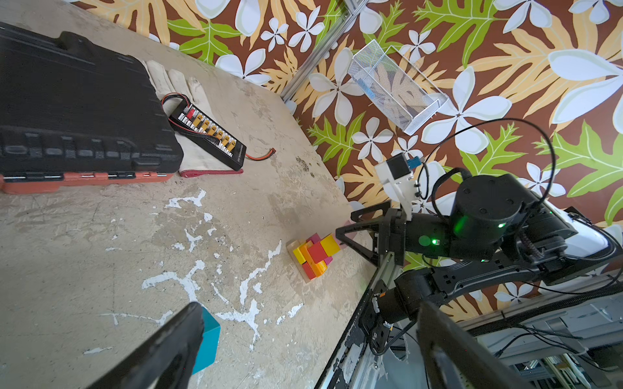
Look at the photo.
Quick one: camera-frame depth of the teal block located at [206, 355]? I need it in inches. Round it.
~9 inches

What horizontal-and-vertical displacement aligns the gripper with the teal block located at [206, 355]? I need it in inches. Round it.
4 inches left, 6 inches down

